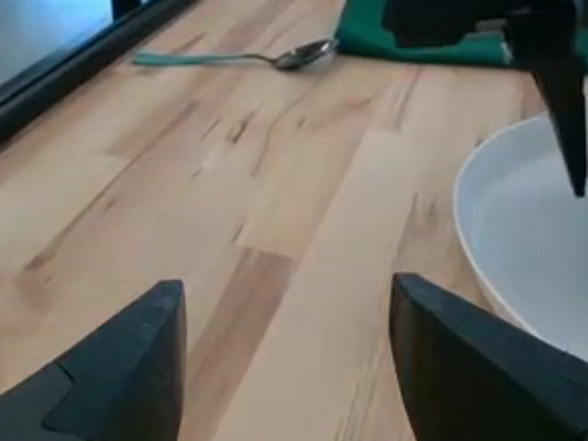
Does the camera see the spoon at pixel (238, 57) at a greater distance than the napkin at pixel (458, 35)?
Yep.
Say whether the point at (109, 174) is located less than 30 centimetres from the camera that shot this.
Nope.
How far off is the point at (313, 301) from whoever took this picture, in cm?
~31.4 centimetres.
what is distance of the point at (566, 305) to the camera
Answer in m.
~0.313 metres.
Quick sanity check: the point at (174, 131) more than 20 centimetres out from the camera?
Yep.
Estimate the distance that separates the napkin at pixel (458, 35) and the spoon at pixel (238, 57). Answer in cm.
~28.5 centimetres.
